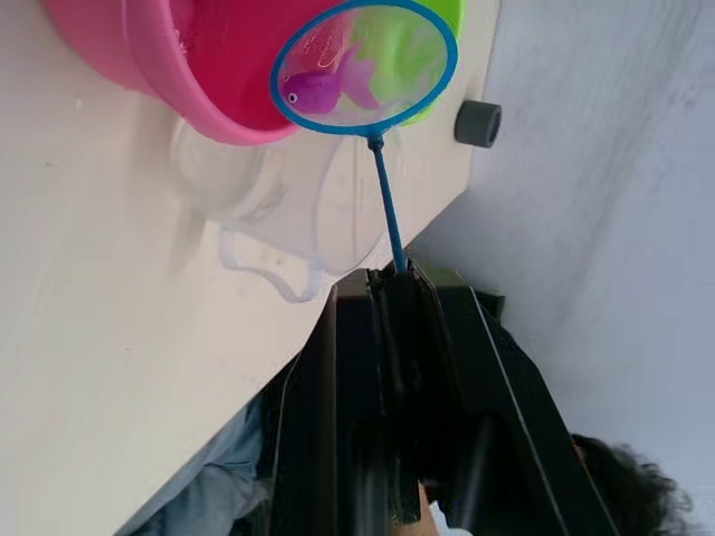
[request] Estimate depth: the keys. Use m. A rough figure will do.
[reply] Not in frame
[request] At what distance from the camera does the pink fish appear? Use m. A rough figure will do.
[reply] 0.18 m
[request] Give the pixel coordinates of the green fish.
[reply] No green fish in view
